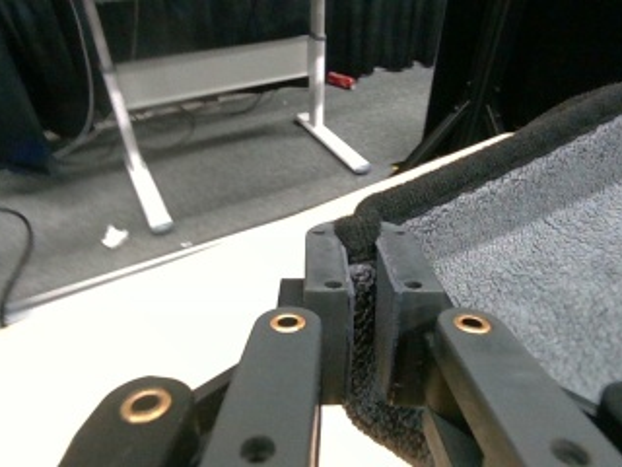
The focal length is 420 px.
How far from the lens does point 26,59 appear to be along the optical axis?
146.5 centimetres

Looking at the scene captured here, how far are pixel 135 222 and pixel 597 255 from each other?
4.529 feet

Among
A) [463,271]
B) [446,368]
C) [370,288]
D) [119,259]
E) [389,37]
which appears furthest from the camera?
[389,37]

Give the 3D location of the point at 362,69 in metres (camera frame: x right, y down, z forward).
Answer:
(0.266, -0.851, 2.182)

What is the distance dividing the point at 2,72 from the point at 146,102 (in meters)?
0.41

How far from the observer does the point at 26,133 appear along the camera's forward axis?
120.9 cm

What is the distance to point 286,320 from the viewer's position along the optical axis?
7.2cm

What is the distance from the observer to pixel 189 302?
334mm

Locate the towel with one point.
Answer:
(582, 253)

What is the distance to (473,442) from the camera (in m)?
0.06

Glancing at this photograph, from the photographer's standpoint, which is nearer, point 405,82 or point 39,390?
point 39,390

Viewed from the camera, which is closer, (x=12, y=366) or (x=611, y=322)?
(x=611, y=322)

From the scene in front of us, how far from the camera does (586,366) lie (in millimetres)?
90

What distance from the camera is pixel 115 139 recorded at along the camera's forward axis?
170.9 centimetres

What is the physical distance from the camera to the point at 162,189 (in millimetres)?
1471

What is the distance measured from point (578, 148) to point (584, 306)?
0.176 feet

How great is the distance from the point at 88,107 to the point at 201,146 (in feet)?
1.47

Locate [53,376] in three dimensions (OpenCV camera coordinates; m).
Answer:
(-0.175, 0.097, 0.286)
